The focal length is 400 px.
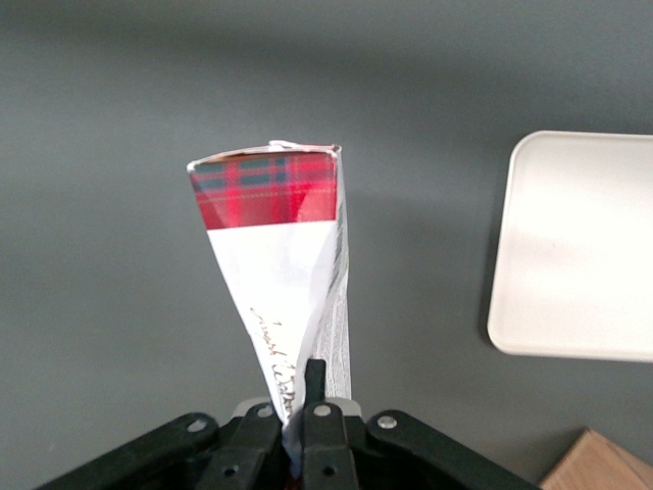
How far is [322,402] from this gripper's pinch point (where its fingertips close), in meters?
0.042

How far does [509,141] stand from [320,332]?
15.77 inches

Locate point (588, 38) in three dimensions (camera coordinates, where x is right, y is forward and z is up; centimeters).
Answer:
(27.5, 41.8, 22.5)

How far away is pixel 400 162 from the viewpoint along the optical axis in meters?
0.455

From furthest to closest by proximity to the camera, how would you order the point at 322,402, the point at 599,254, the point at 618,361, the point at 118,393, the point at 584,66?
the point at 118,393 > the point at 618,361 > the point at 599,254 > the point at 584,66 > the point at 322,402

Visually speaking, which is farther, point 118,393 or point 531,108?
point 118,393

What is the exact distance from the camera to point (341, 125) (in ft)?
1.472

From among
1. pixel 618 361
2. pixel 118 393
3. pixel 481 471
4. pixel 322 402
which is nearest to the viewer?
pixel 481 471

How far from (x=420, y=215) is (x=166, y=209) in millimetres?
306

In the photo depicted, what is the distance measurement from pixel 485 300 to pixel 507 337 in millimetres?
57

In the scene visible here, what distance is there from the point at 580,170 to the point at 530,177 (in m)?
0.056

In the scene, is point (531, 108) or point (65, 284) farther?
point (65, 284)

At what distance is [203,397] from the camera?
53.5 cm

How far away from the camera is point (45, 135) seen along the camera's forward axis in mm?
466

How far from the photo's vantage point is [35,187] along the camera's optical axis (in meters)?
0.480

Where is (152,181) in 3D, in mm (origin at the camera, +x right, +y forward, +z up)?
(-212, 473, 83)

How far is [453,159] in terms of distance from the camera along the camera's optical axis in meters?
0.451

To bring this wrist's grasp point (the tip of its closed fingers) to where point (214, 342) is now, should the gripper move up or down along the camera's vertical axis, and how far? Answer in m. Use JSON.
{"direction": "down", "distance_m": 0.068}

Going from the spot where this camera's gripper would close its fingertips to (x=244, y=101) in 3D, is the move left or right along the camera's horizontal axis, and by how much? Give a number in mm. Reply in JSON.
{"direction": "left", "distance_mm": 84}

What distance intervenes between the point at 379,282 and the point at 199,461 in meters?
0.395

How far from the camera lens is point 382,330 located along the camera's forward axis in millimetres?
501

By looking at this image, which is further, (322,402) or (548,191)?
(548,191)

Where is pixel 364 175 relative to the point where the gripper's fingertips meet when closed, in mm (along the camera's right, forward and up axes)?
(53, 296, 140)

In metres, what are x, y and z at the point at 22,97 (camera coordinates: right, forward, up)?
(-0.356, 0.457, 0.177)

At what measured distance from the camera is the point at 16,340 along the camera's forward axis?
1.732 ft

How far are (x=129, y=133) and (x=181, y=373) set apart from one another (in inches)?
12.25

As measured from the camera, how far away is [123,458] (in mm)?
95
